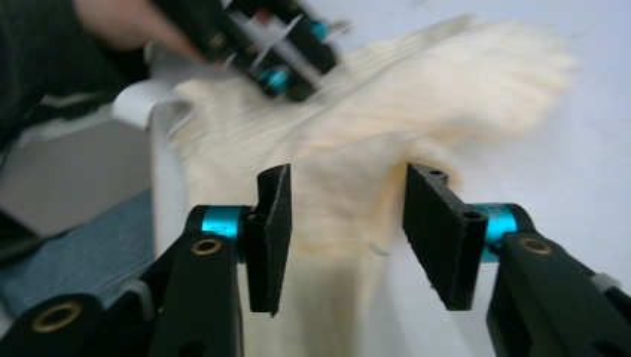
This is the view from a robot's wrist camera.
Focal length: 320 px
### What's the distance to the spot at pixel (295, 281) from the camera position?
Maybe 16.3 cm.

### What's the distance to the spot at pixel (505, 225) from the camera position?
Maybe 7.5 cm.

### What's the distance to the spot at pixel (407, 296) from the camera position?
Maybe 15.1 cm.

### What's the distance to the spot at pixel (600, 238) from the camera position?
Maybe 15.1 cm.

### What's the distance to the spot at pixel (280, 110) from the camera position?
Maybe 23.2 cm.

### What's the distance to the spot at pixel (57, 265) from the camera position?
Maybe 27.5 cm.

